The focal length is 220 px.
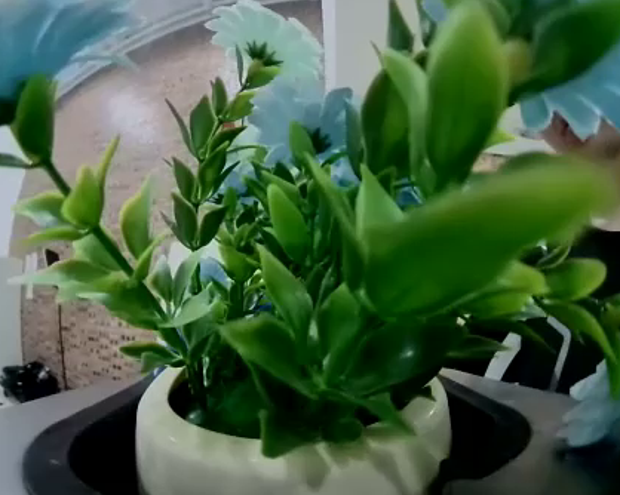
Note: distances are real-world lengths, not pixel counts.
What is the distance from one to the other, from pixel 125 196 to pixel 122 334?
1.38 meters

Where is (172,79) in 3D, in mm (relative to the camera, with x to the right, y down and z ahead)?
(-1656, -2170, 2194)

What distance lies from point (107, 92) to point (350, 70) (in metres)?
3.73

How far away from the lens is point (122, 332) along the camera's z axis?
5.142ft

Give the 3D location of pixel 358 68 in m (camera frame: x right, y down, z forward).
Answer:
(0.302, -1.066, 1.161)

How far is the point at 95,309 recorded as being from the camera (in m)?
1.62

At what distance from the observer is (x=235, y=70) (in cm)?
213.7

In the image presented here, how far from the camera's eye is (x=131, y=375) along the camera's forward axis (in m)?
1.48

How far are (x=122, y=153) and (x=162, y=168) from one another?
0.75 metres

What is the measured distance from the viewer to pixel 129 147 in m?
1.99

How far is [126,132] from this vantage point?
2.05 metres

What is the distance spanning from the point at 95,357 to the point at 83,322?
40.3 centimetres

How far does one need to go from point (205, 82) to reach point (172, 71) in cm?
71.2

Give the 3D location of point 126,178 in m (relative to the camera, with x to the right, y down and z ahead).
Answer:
(-1.900, -0.772, 1.902)

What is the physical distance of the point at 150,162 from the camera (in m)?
1.92

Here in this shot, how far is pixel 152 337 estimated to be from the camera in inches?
60.94

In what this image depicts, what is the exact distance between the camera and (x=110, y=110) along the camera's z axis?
7.186 feet
